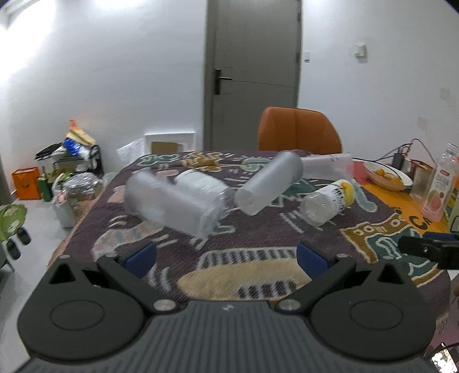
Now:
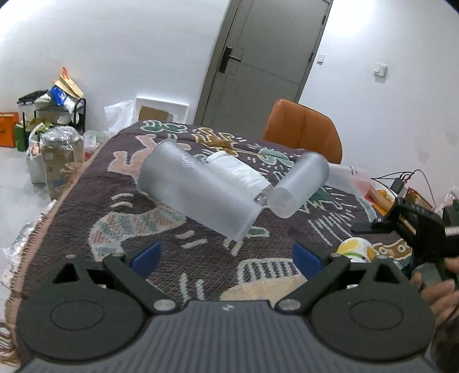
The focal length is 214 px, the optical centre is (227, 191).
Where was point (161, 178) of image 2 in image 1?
[139, 199]
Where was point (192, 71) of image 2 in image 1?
[189, 99]
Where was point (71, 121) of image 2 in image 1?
[89, 167]
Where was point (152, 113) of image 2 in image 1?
[162, 147]
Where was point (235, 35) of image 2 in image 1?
[220, 57]
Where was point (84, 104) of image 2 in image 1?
[98, 150]
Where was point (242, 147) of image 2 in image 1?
[227, 161]
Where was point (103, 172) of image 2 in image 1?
[104, 203]
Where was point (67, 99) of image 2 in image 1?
[81, 148]
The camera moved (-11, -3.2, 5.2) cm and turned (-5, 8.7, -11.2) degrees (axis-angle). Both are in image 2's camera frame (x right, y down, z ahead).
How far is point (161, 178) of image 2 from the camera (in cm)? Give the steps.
Same point in image 1: (139, 199)
Lens distortion: too large to triangulate
Depth ≈ 24.7 cm
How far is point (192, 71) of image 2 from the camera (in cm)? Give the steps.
Same point in image 1: (189, 99)
Lens distortion: too large to triangulate
Depth ≈ 147.9 cm
